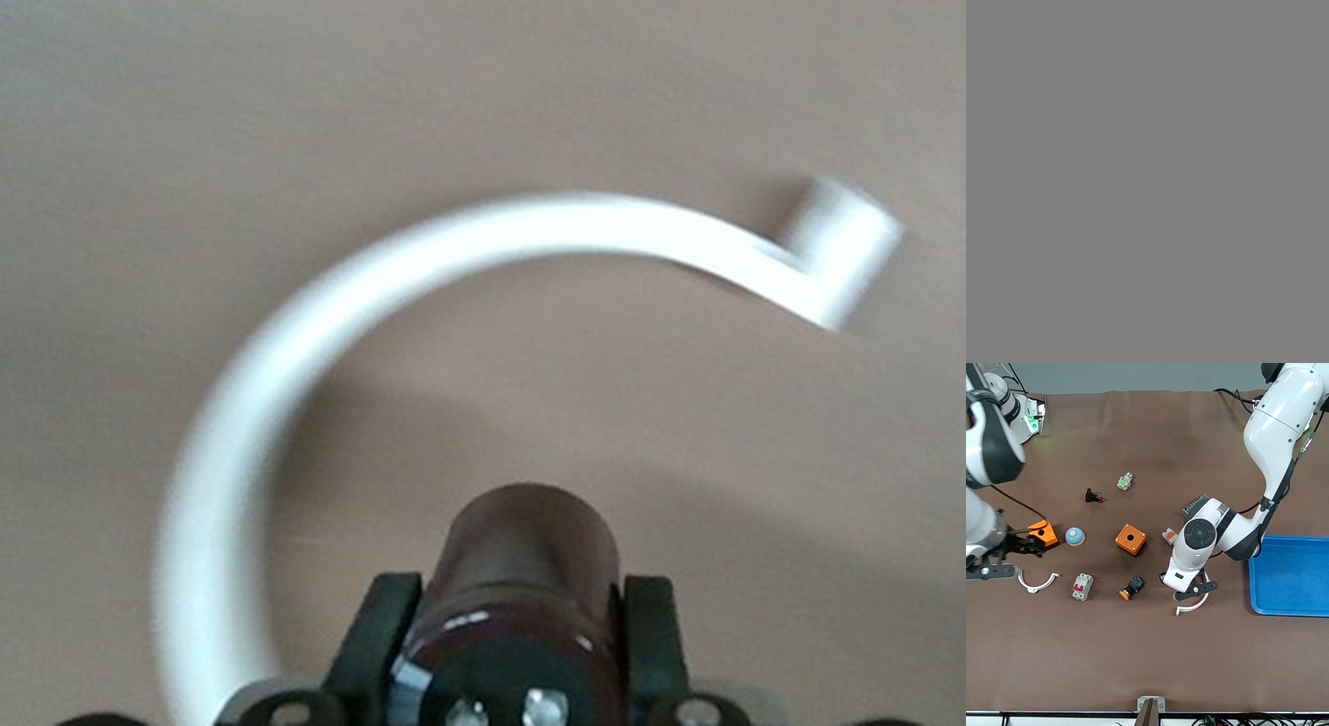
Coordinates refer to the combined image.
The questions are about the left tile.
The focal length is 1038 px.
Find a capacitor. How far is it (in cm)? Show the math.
Position in the image: (514, 661)
Edge pixels: (401, 654), (622, 654)
Size in pixels = 622 - 401 = 221 px
Physical size ≈ 2.7 cm
Depth = focal length * physical size / size in pixels = 1038 * 2.7 / 221 = 12.7 cm
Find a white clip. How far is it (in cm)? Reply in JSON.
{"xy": [241, 406], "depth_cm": 20.3}
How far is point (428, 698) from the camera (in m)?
0.126
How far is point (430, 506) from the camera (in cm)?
22.4
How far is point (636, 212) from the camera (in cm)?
20.8
